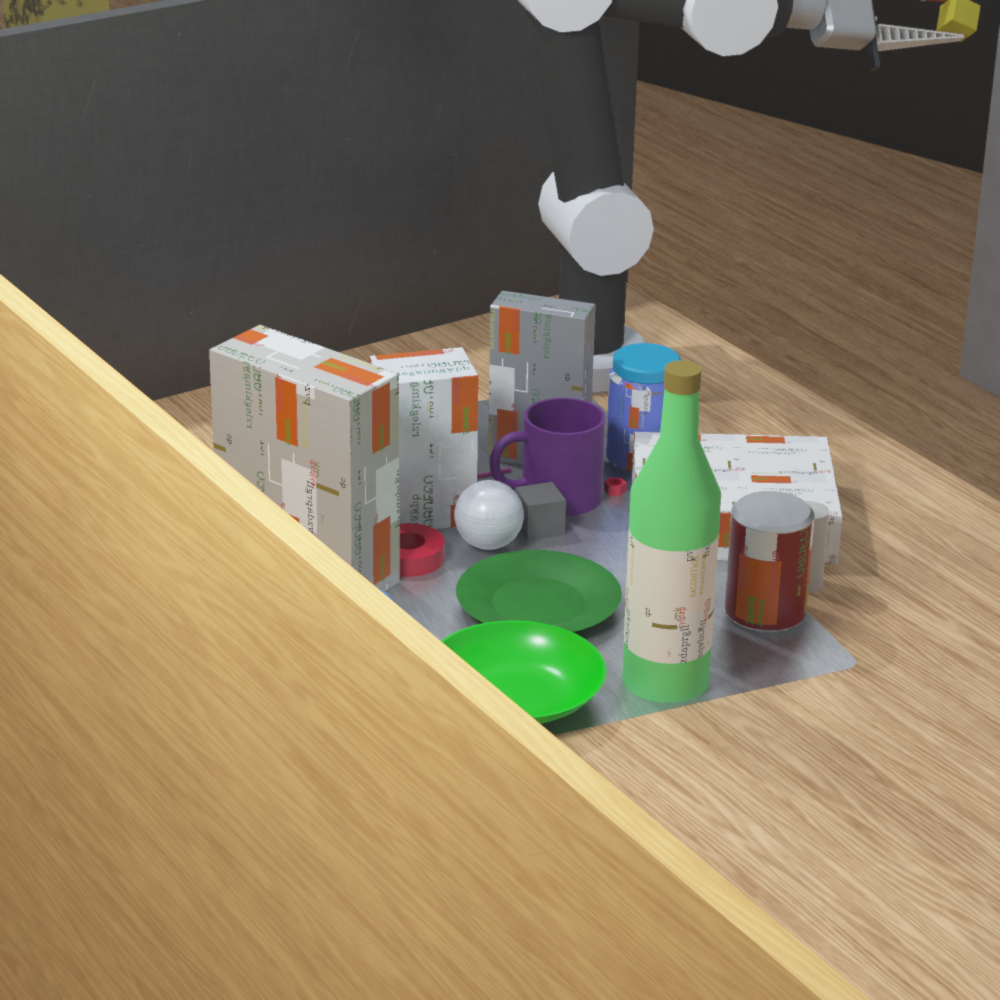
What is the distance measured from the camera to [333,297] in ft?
9.121

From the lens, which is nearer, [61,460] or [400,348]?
[61,460]

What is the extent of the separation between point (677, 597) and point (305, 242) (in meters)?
0.758

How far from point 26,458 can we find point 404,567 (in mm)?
489

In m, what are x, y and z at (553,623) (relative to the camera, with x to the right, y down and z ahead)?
(0.048, 0.111, 2.316)

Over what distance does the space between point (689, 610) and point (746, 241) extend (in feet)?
10.814

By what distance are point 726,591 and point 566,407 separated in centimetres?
29.8

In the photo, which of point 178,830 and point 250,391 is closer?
point 178,830

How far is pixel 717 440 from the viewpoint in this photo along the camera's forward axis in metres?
2.532

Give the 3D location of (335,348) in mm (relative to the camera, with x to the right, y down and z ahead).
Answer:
(-180, -166, 2810)

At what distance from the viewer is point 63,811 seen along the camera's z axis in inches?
84.24

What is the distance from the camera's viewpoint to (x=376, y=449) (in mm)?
2286

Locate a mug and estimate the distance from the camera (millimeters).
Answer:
(560,451), 2465 millimeters

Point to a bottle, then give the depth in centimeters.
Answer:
(672,554), 214.2 centimeters

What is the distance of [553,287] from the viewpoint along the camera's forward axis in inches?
116.17

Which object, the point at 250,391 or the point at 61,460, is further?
the point at 250,391

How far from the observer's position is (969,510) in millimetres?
2524

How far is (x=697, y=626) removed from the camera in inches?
85.96

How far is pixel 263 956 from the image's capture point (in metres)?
1.849
